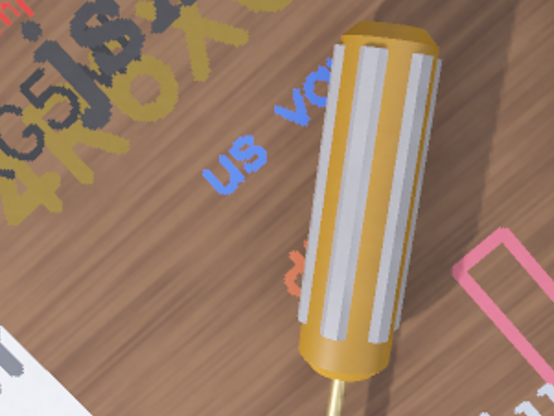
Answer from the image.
measured depth of the point at (516, 192): 137 mm
the point at (8, 389) / the screwdriver at (363, 214) distance: 95 mm
nearest to cam (the screwdriver at (363, 214)|the point at (70, 205)): The screwdriver at (363, 214)
the point at (536, 109) observed depth: 133 mm
real distance the point at (70, 205) to the point at (516, 192): 99 mm
